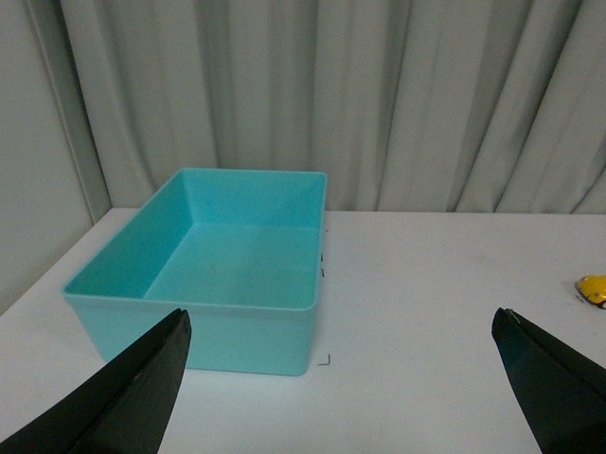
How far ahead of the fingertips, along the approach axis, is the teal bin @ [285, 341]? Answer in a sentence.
The axial distance from the jaws to the teal bin @ [285, 341] is 180 mm.

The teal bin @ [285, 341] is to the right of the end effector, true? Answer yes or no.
No

